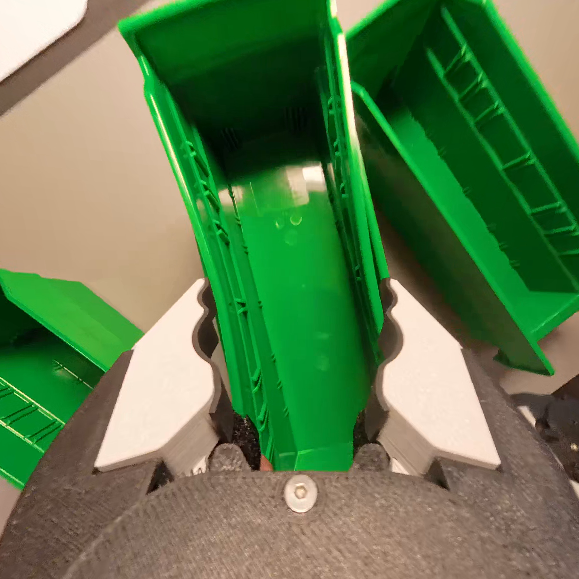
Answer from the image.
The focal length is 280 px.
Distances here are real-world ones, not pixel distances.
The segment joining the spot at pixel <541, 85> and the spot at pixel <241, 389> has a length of 0.273 metres.
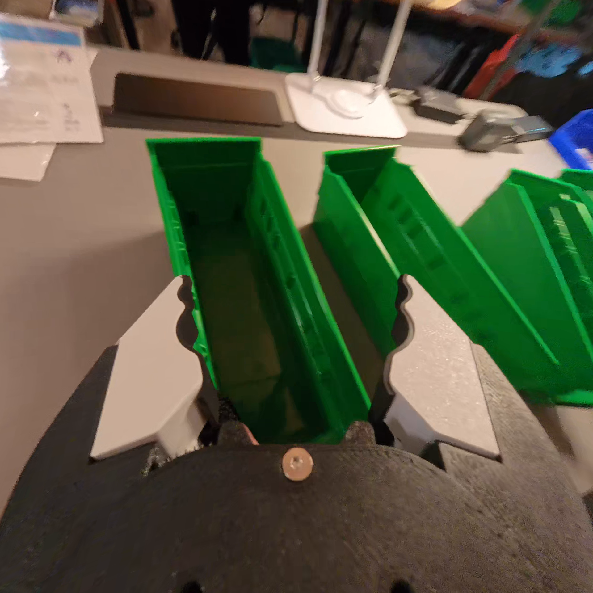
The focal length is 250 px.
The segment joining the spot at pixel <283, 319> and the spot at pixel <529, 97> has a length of 2.668 metres.
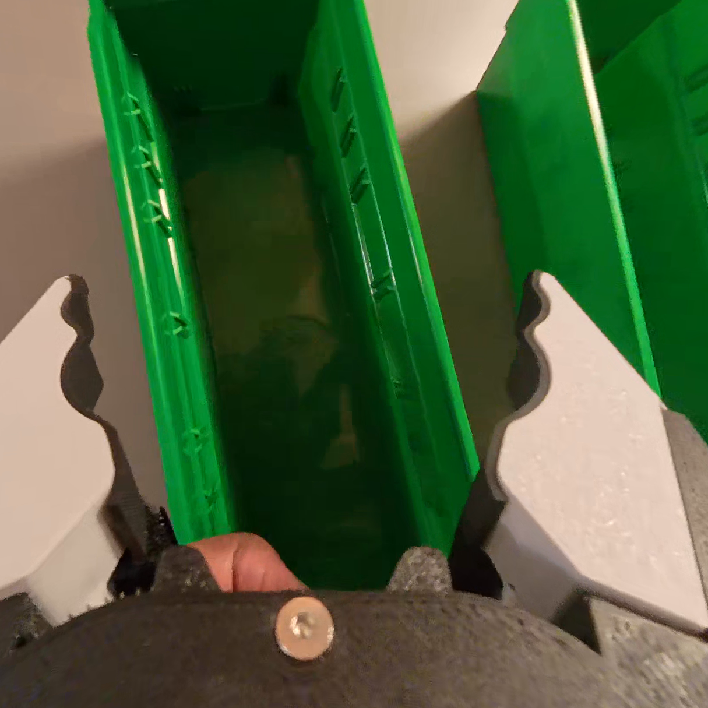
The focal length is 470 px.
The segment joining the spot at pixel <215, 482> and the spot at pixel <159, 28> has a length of 0.202 metres.
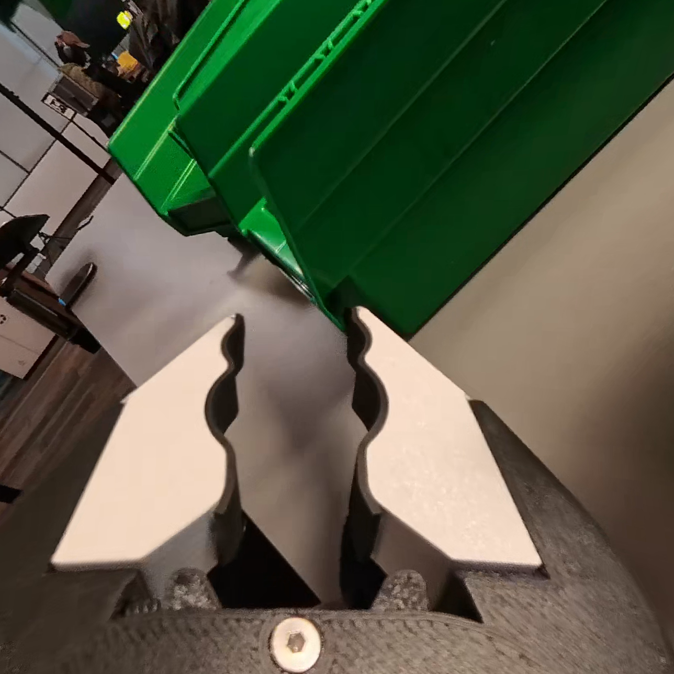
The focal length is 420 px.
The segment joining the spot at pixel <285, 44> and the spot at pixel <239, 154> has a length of 0.048 metres.
